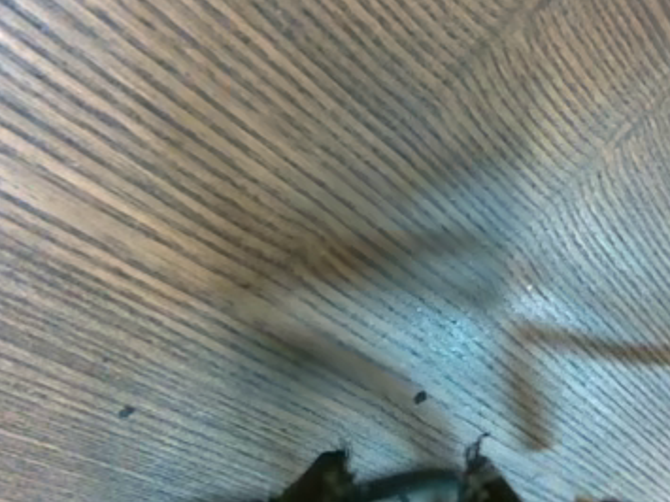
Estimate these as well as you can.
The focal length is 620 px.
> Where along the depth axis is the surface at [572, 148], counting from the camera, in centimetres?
Approximately 12.1 cm.
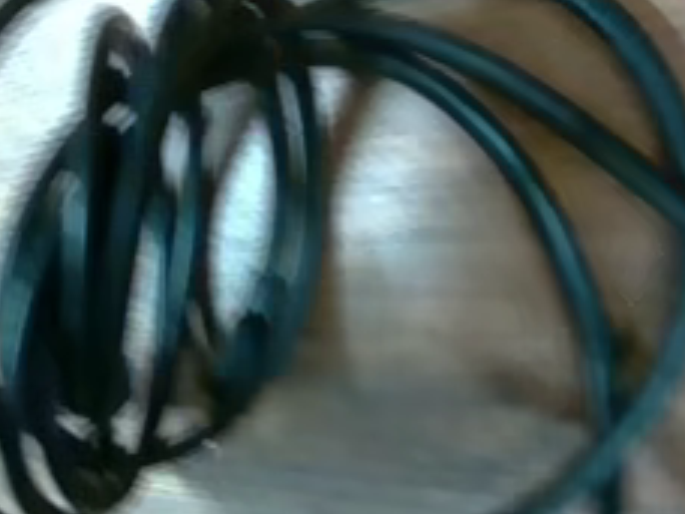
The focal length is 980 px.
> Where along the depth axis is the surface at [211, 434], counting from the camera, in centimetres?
Approximately 22.3 cm.
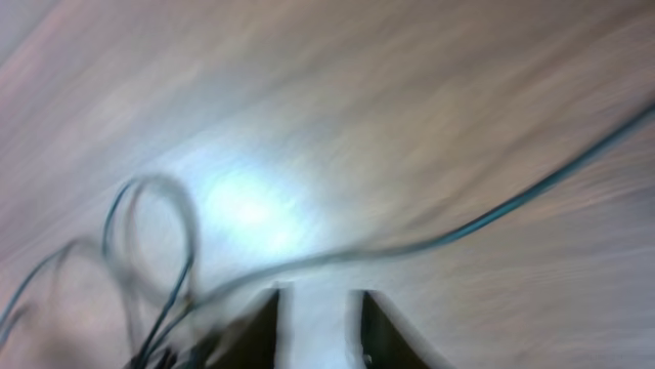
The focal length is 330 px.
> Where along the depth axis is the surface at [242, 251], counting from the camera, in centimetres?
Approximately 29.5 cm.
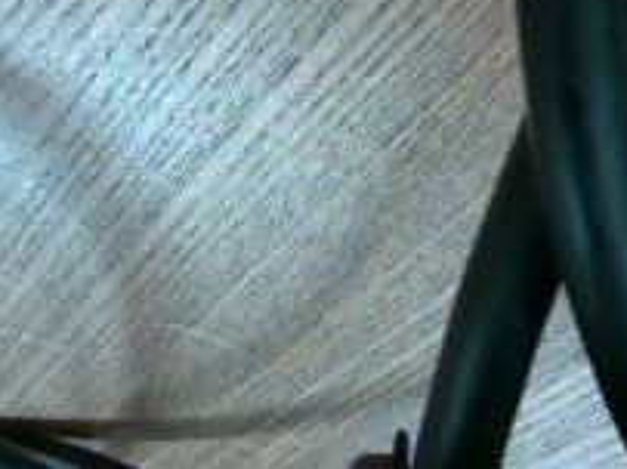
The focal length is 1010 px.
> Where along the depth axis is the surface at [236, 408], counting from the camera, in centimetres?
Approximately 20.3 cm.
